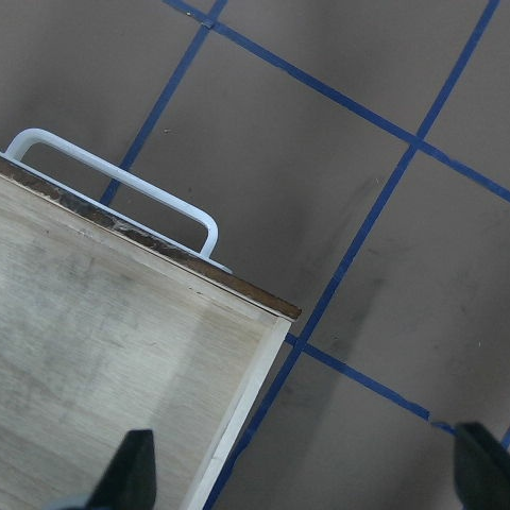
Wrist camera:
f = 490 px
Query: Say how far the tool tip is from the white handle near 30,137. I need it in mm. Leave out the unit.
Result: 304
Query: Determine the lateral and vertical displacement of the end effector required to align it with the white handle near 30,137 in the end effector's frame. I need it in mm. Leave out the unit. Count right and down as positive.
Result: (-184, -123)
